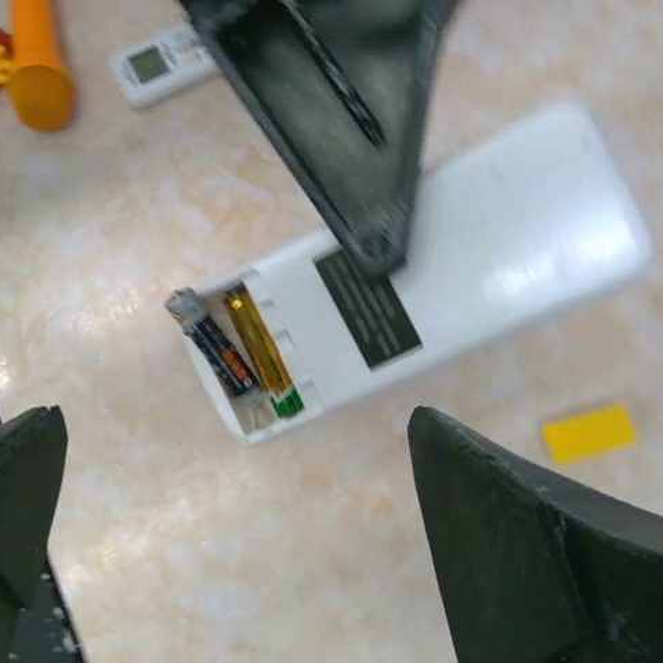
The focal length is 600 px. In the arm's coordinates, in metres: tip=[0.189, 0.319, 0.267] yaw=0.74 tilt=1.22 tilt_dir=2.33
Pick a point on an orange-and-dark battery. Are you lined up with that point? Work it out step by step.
Orange-and-dark battery: pixel (185, 307)
Where the gripper would land if it went straight down: (240, 446)
Gap right in the picture ≈ -0.016 m
Gap up in the picture ≈ 0.039 m
Picture right, in the arm's axes = (cos(yaw), sin(yaw)) = (cos(0.74), sin(0.74)) = (0.738, 0.674)
Picture up, in the arm's axes = (-sin(yaw), cos(yaw)) = (-0.674, 0.738)
Move = gap right × picture right + gap up × picture up = -0.016 × (0.738, 0.674) + 0.039 × (-0.674, 0.738) = (-0.038, 0.018) m
Goal = tip + move = (0.189, 0.319) + (-0.038, 0.018) = (0.151, 0.337) m
Length of the move = √((-0.038)² + 0.018²) = 0.042 m
Lined up (within 0.02 m)? 0.042 ≥ 0.02, so no
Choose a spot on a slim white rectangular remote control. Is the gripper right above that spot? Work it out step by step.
Slim white rectangular remote control: pixel (165, 65)
Where the gripper would land if it went straight down: (240, 446)
Gap right in the picture ≈ -0.069 m
Gap up in the picture ≈ 0.325 m
Picture right, in the arm's axes = (cos(yaw), sin(yaw)) = (cos(0.74), sin(0.74)) = (0.738, 0.674)
Picture up, in the arm's axes = (-sin(yaw), cos(yaw)) = (-0.674, 0.738)
Move = gap right × picture right + gap up × picture up = -0.069 × (0.738, 0.674) + 0.325 × (-0.674, 0.738) = (-0.270, 0.193) m
Goal = tip + move = (0.189, 0.319) + (-0.270, 0.193) = (-0.081, 0.512) m
Length of the move = √((-0.270)² + 0.193²) = 0.332 m
Lined up (within 0.02 m)? 0.332 ≥ 0.02, so no
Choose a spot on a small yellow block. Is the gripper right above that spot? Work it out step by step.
Small yellow block: pixel (596, 431)
Where the gripper would land if it went straight down: (240, 446)
Gap right in the picture ≈ 0.211 m
Gap up in the picture ≈ 0.038 m
Picture right, in the arm's axes = (cos(yaw), sin(yaw)) = (cos(0.74), sin(0.74)) = (0.738, 0.674)
Picture up, in the arm's axes = (-sin(yaw), cos(yaw)) = (-0.674, 0.738)
Move = gap right × picture right + gap up × picture up = 0.211 × (0.738, 0.674) + 0.038 × (-0.674, 0.738) = (0.130, 0.170) m
Goal = tip + move = (0.189, 0.319) + (0.130, 0.170) = (0.319, 0.489) m
Length of the move = √(0.130² + 0.170²) = 0.214 m
Lined up (within 0.02 m)? 0.214 ≥ 0.02, so no
